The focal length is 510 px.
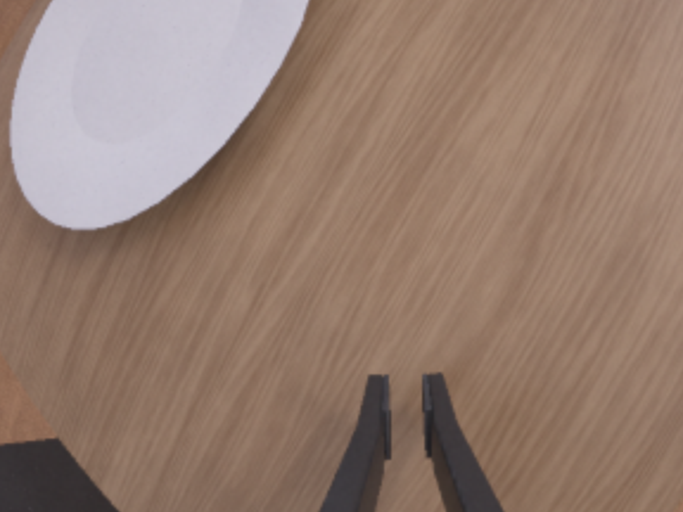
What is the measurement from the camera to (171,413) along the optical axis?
0.214 m

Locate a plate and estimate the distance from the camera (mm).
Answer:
(160, 46), 249 mm

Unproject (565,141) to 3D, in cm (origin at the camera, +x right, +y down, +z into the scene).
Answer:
(8.0, -4.2, 16.7)

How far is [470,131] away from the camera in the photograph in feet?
0.596

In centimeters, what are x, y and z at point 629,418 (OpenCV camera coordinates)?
(9.5, 5.7, 14.6)

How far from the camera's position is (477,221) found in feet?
0.577

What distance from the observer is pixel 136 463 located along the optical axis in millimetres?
219

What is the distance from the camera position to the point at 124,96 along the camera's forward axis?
0.253 meters

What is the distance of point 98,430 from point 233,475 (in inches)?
3.37

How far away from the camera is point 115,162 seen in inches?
9.45

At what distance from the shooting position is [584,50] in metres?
0.169

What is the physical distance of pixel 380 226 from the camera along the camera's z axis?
0.190 metres
